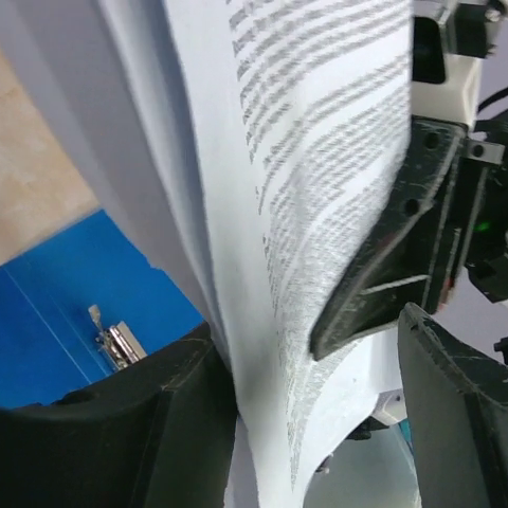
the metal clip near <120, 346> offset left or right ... left 20 cm
